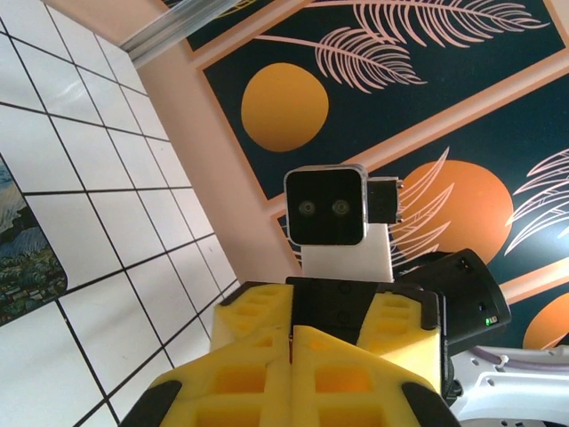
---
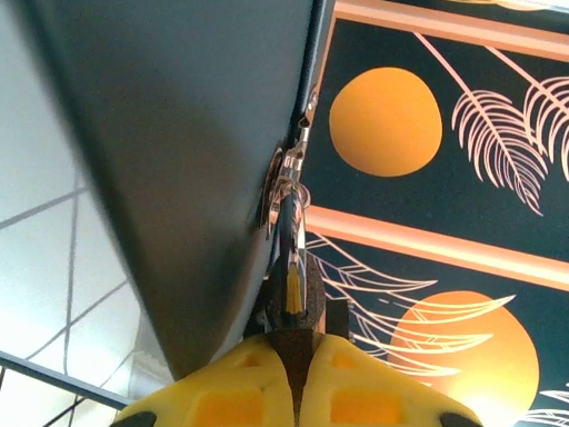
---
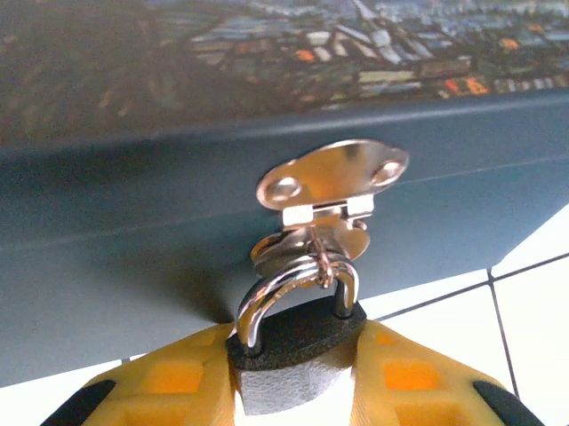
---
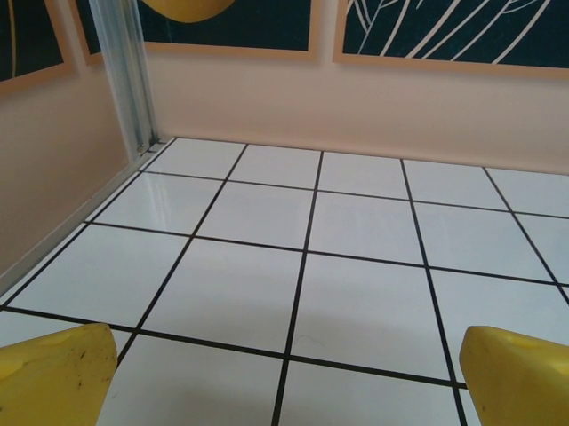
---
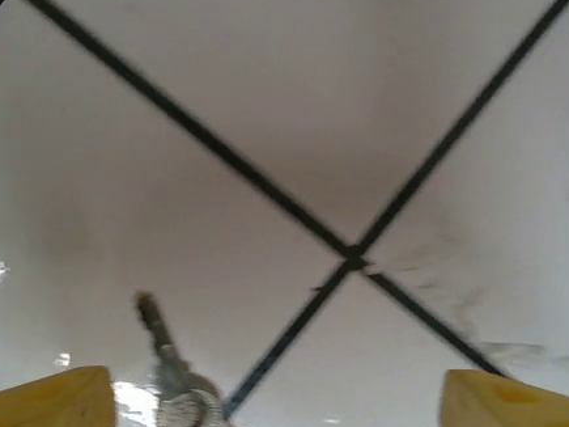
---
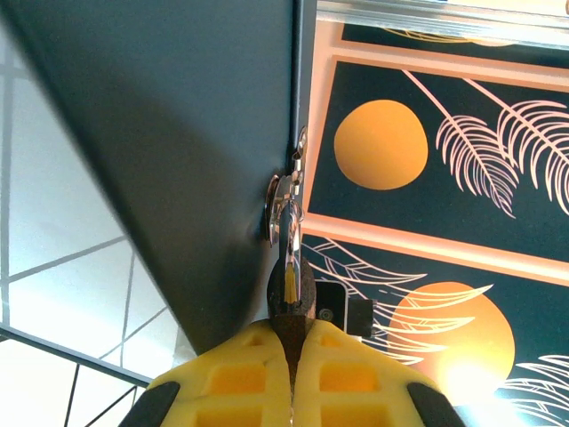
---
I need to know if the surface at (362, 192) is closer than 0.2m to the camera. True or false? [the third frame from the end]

False.

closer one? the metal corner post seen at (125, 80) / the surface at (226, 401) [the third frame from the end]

The surface at (226, 401).

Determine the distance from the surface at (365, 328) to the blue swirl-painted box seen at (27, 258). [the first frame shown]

About 0.208m.

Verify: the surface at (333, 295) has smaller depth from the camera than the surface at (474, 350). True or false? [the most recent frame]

True.

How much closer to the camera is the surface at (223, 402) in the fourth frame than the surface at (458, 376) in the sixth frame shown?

0.450m.

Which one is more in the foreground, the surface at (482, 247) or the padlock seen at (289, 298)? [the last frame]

The padlock seen at (289, 298).

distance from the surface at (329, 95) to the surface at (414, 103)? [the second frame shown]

About 0.134m.

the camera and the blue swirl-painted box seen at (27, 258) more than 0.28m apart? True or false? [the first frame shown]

False.

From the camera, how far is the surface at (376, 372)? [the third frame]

About 0.068m.

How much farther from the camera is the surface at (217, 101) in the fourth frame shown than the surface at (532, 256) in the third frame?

0.269m.

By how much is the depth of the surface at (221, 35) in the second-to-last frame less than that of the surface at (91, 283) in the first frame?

0.235m.

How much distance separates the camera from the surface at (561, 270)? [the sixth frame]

About 0.626m.

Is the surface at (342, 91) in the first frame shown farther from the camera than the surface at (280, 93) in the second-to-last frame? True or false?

True.

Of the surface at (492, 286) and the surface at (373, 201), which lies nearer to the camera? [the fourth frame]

The surface at (492, 286).

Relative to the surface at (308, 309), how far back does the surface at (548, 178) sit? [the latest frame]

About 0.541m.

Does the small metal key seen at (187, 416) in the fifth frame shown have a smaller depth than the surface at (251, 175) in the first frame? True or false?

True.

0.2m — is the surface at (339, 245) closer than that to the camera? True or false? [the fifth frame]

True.

